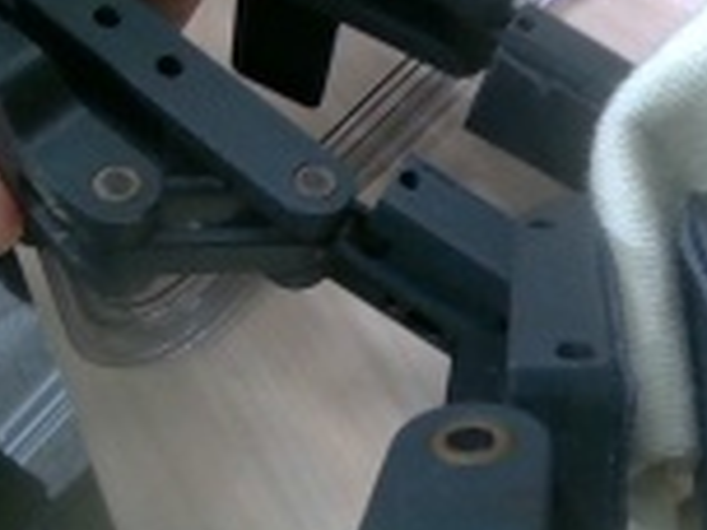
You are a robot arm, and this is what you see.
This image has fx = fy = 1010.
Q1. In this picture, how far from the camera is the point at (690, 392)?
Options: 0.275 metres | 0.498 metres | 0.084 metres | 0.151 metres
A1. 0.084 metres

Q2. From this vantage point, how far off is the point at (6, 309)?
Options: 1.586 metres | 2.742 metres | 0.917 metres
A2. 1.586 metres

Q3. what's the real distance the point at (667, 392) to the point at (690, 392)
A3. 0.002 metres.

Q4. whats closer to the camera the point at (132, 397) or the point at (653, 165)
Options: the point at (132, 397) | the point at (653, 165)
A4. the point at (653, 165)

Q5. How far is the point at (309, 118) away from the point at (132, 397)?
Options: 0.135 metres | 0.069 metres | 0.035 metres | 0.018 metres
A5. 0.069 metres

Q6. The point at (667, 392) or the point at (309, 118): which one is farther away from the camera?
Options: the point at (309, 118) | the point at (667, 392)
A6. the point at (309, 118)

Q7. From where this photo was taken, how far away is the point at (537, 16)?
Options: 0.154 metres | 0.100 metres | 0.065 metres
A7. 0.154 metres

